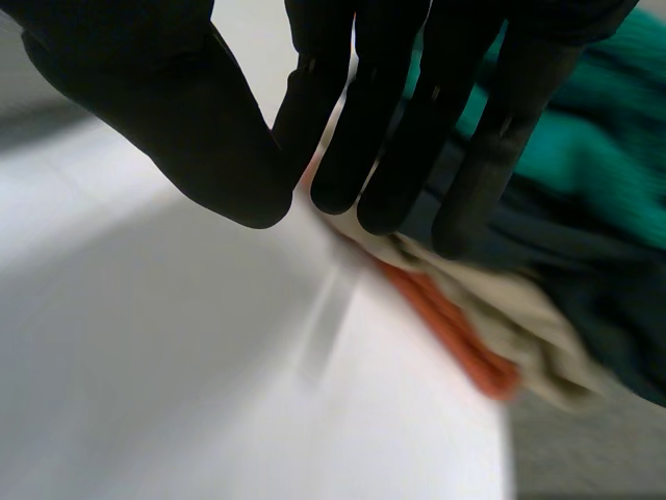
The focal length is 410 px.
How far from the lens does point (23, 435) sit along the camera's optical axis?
0.355 ft

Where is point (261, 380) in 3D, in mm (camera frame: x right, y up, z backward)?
(-27, -54, -165)

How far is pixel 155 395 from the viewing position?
13.6 cm

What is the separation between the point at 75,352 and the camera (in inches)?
5.00

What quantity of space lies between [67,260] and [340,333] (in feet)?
0.411

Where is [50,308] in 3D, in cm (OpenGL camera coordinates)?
(-8.9, -2.0, -12.9)

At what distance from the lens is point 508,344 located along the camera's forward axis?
9.03 inches

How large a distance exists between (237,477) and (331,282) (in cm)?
11.1

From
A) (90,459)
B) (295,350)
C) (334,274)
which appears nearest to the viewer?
(90,459)

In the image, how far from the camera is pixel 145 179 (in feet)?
0.599

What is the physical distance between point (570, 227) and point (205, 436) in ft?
0.582

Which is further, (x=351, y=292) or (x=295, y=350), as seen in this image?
(x=351, y=292)

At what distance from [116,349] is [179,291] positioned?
34mm

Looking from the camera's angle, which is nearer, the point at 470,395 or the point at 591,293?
the point at 591,293

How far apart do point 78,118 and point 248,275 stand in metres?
0.101

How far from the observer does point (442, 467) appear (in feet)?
0.672

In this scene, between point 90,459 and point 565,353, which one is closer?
point 90,459

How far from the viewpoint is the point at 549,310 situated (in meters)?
0.207

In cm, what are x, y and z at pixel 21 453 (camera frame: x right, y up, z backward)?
(-8.0, -5.4, -10.6)

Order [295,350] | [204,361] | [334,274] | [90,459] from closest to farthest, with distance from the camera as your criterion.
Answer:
[90,459]
[204,361]
[295,350]
[334,274]

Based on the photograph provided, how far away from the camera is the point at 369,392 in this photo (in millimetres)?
200

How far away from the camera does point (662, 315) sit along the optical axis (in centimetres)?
18.3

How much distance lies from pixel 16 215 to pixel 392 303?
0.193 metres
